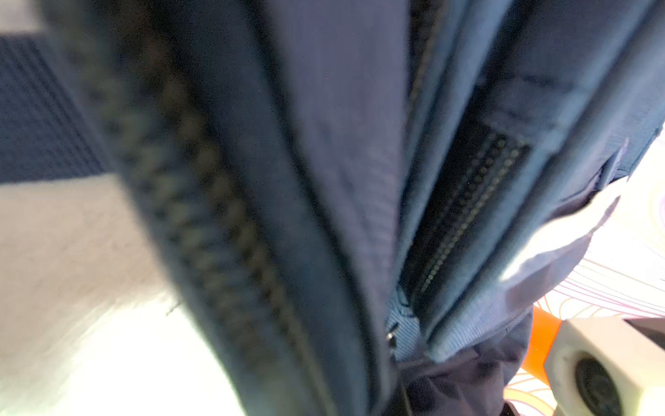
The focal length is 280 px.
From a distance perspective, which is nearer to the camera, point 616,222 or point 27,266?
point 27,266

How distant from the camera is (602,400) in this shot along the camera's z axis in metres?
0.09

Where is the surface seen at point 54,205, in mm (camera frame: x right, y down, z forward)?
(-58, -1, 63)

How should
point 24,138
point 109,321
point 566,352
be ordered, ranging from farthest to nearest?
point 566,352 > point 109,321 > point 24,138

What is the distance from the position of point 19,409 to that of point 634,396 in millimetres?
163

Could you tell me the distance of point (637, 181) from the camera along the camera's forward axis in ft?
1.59

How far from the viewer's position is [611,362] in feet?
0.27

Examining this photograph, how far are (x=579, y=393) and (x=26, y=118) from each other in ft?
0.56

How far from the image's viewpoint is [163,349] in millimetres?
89

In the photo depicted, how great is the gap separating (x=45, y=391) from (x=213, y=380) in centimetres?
4.5

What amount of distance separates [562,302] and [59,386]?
909 mm

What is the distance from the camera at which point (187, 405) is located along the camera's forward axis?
0.10 metres

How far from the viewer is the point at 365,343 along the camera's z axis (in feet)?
0.23

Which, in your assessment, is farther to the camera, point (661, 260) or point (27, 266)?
point (661, 260)

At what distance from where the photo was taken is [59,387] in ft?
0.25

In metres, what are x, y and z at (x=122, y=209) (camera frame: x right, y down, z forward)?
(-0.050, 0.000, 0.071)

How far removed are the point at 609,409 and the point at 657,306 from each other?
2.721 ft

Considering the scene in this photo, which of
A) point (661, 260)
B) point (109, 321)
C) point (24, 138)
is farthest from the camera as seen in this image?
point (661, 260)

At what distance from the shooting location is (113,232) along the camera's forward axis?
7.1 centimetres

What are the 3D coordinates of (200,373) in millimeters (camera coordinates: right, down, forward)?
(-45, 53, 100)

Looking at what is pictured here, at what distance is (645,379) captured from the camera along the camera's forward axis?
2.94 inches

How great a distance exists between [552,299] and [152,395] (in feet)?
2.90

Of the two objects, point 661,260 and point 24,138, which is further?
point 661,260
